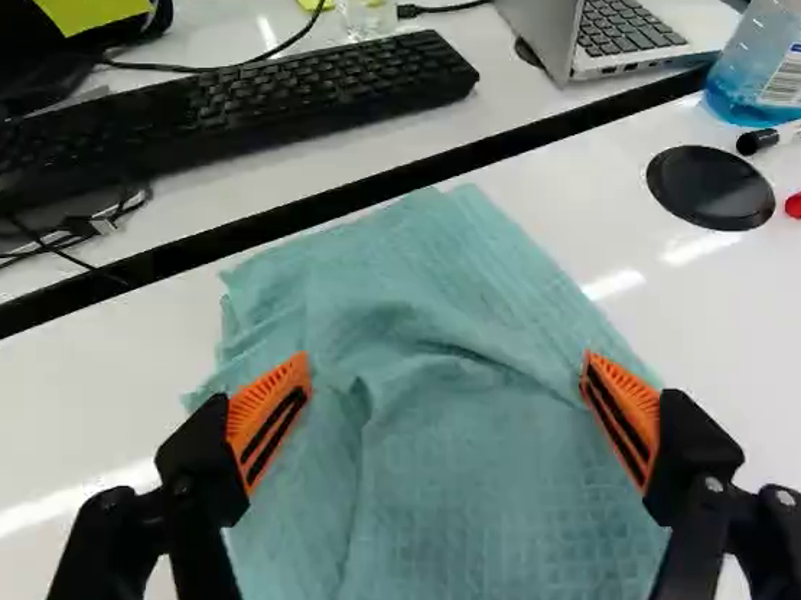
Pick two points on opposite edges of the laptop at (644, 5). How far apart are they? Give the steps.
Real size ≈ 25.0 cm
Endpoints: (497, 5), (725, 5)
Size in pixels = 725 - 497 = 228 px
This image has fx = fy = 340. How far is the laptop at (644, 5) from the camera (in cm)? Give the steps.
Depth = focal length × real size / size in pixels = 340 × 25.0 / 228 = 37.3 cm
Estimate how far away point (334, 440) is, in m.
0.169
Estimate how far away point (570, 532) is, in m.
0.144
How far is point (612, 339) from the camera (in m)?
0.188
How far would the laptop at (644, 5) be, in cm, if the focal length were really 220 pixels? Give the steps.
Depth = focal length × real size / size in pixels = 220 × 25.0 / 228 = 24.1 cm
